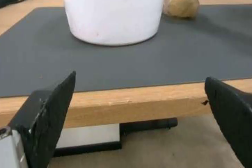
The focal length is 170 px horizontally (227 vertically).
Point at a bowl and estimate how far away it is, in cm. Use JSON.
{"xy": [114, 4], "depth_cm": 27.2}
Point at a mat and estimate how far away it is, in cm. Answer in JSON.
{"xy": [168, 57], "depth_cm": 28.8}
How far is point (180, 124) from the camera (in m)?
1.319
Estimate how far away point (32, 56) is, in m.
0.282
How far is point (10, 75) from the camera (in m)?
0.239
